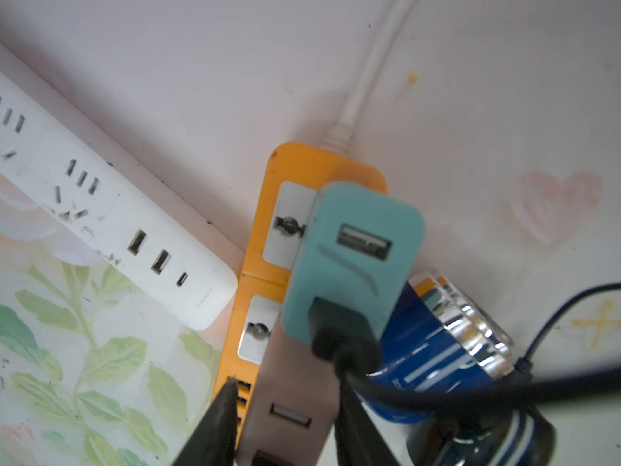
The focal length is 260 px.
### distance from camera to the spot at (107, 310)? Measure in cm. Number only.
15.9

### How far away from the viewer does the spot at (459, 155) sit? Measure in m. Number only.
0.133

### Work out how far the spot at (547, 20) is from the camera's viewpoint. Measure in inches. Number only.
4.8

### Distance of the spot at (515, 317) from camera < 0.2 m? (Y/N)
Y

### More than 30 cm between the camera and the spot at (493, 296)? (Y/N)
N

